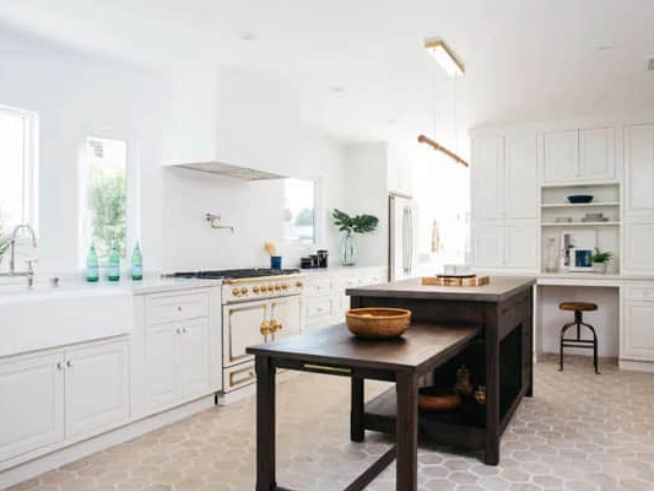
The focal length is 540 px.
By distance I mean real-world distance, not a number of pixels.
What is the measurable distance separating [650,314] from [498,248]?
163cm

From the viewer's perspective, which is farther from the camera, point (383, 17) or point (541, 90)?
point (541, 90)

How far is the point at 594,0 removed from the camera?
10.2 ft

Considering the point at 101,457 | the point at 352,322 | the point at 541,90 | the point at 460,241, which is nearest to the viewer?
the point at 352,322

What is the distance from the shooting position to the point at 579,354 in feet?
20.1

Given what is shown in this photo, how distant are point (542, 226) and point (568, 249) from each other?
0.38m

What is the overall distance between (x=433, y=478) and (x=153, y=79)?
3.60 meters

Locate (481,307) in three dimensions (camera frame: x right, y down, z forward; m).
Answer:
(0.86, 0.34, 3.02)

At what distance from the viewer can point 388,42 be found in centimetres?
374

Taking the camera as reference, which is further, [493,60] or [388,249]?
[388,249]

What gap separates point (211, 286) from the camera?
4.07 meters

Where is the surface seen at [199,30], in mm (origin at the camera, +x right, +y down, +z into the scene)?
(-822, -1387, 3494)

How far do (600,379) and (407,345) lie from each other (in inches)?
137

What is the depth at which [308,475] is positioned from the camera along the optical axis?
289cm

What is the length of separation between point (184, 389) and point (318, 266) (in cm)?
296

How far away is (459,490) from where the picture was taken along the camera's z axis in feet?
8.92

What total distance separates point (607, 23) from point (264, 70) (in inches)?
96.0

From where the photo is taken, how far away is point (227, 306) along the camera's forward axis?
420cm

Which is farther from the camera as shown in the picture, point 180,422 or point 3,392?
point 180,422

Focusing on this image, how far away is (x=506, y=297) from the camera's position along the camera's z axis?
305cm

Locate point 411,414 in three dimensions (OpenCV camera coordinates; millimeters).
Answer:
(314, 627, 2030)

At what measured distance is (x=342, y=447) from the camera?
328 centimetres

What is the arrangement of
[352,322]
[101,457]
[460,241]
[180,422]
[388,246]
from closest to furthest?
[352,322] < [101,457] < [180,422] < [388,246] < [460,241]
